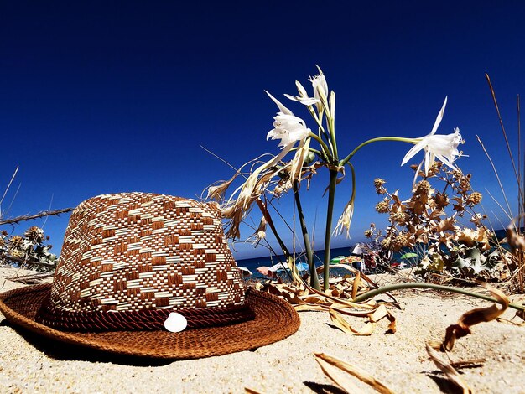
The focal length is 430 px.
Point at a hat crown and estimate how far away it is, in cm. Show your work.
Position in the image: (144, 256)
Edges: (60, 256), (231, 256)
Apparent span = 231 - 60 = 171 px
Actual span ~ 16.3 cm
Distance from the camera = focal length * actual span / apparent span = 430 * 16.3 / 171 = 41.0 cm
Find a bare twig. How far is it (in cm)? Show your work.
Position in the image: (502, 127)
Edges: (486, 73), (522, 196)
Apparent span = sqrt((522 - 486)**2 + (196 - 73)**2) = 128 px
Actual span ~ 13.9 cm
Distance from the camera = focal length * actual span / apparent span = 430 * 13.9 / 128 = 46.7 cm
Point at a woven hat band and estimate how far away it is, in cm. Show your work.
Position in the image: (141, 318)
Edges: (35, 319), (253, 316)
Apparent span = sqrt((253 - 35)**2 + (319 - 316)**2) = 218 px
Actual span ~ 19.3 cm
Distance from the camera = focal length * actual span / apparent span = 430 * 19.3 / 218 = 38.1 cm
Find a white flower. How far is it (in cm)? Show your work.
Position in the image: (437, 145)
Edges: (401, 164), (456, 127)
Apparent span = sqrt((456 - 401)**2 + (164 - 127)**2) = 66 px
Actual span ~ 7.5 cm
Distance from the camera = focal length * actual span / apparent span = 430 * 7.5 / 66 = 48.9 cm
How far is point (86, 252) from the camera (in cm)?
40.0
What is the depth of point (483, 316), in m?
0.294
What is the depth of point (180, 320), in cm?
38.1
